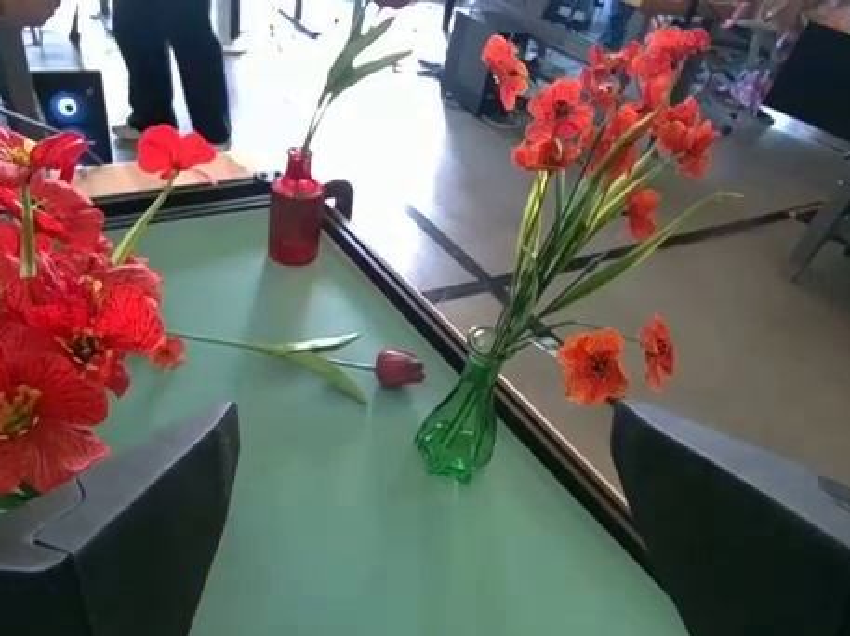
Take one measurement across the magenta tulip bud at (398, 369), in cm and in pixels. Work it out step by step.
Physical span ≈ 4.4 cm
Edges: (374, 369), (423, 369)
Span in pixels = 423 − 374 = 49 px
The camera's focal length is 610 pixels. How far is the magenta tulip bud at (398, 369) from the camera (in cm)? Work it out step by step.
Depth = focal length × physical span / span in pixels = 610 × 4.4 / 49 = 54.8 cm
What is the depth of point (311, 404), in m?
0.538
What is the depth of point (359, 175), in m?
2.838
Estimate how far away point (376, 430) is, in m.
0.526
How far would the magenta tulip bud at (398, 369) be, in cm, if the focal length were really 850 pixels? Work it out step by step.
Depth = focal length × physical span / span in pixels = 850 × 4.4 / 49 = 76.3 cm
